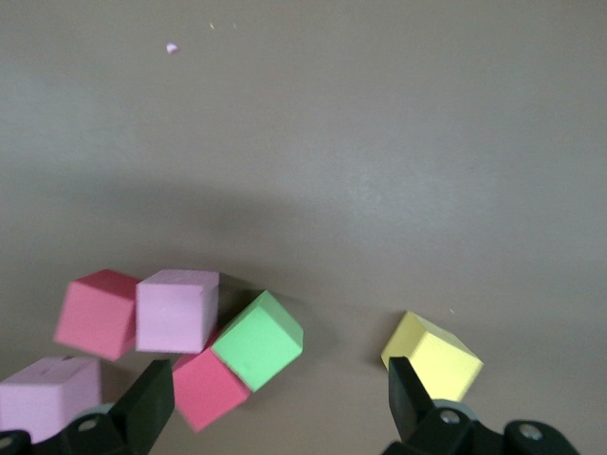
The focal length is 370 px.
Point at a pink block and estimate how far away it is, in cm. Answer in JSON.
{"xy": [98, 313], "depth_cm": 32.9}
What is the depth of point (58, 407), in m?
0.34
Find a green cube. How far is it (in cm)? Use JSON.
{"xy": [262, 340], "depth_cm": 32.7}
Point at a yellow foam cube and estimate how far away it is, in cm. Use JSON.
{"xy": [446, 365], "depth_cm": 32.2}
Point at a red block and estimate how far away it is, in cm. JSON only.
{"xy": [210, 391], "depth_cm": 33.1}
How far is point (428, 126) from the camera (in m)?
0.37
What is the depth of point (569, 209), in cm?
37.1
